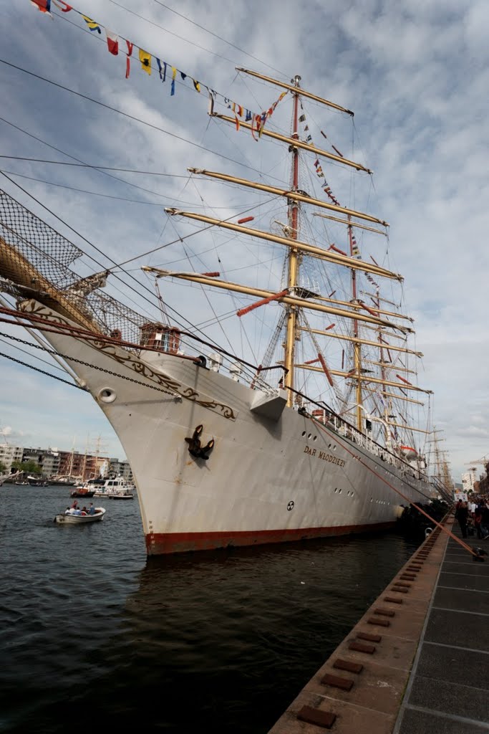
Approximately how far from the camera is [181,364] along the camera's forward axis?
36.6 feet

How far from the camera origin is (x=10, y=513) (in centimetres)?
2919

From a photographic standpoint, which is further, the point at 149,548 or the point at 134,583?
the point at 149,548

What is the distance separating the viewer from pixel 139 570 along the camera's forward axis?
1082 centimetres

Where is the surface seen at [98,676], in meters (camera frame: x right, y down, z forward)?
(-1.80, 3.81, 4.92)

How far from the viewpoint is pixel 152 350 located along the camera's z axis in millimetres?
9953

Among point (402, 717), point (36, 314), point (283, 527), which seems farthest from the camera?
point (283, 527)

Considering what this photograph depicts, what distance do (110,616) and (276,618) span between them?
2945 millimetres

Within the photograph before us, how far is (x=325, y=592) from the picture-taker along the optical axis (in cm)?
912

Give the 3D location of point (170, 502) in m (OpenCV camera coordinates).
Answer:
(-2.10, 3.80, 11.23)

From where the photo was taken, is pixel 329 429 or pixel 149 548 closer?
pixel 149 548

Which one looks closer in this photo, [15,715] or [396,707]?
[396,707]

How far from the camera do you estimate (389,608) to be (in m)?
5.52

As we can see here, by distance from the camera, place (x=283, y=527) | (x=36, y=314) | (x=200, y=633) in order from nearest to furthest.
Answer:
(x=200, y=633) → (x=36, y=314) → (x=283, y=527)

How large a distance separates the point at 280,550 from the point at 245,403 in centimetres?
516

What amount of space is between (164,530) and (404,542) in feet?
46.3

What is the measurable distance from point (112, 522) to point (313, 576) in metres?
19.6

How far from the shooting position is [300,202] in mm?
23062

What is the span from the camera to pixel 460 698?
3.04m

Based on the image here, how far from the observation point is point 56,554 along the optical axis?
13727 millimetres

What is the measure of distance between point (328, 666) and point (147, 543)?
849 centimetres

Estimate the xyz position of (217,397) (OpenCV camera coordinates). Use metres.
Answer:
(-0.81, 0.90, 11.84)

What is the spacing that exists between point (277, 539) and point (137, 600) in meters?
6.99
